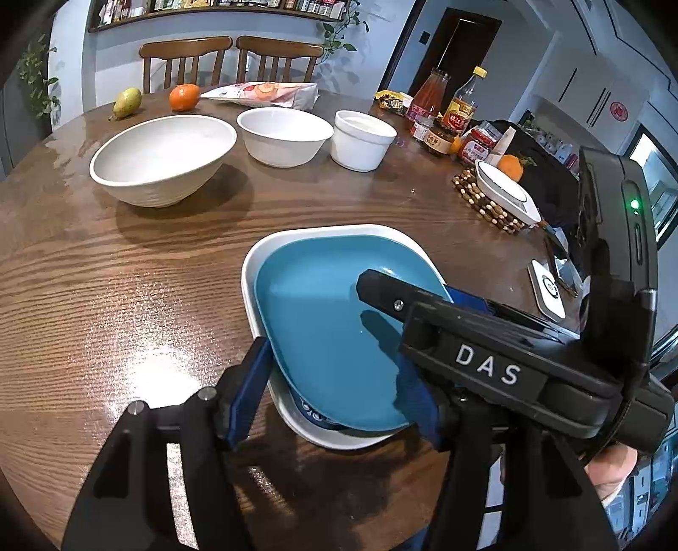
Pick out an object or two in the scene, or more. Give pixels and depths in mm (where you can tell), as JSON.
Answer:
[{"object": "pear", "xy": [127, 102]}, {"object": "medium bowl", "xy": [284, 136]}, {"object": "wide bowl", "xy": [163, 159], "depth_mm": 204}, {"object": "straight-sided bowl", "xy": [362, 140], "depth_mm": 274}]

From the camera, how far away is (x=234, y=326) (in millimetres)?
151

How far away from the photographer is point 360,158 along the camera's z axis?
29.7 cm

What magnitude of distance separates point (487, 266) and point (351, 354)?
22.2 cm

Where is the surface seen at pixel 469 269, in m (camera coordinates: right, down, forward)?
(0.142, -0.008, 0.261)

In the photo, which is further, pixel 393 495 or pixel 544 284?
pixel 544 284

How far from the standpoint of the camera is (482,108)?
2.023 metres

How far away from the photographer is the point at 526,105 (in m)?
1.652

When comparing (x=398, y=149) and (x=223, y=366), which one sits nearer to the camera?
(x=223, y=366)

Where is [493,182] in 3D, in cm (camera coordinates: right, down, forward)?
(24.7, -15.2, 34.7)

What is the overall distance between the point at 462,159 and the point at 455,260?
37.4 centimetres

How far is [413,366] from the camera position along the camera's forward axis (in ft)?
0.312

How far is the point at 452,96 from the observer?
237.2cm

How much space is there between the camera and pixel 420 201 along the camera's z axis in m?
0.321

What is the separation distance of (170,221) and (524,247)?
49.1 centimetres

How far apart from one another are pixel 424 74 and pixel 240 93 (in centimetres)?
352.0

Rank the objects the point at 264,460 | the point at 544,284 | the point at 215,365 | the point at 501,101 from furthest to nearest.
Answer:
the point at 501,101
the point at 544,284
the point at 215,365
the point at 264,460

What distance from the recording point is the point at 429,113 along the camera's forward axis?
49.5cm
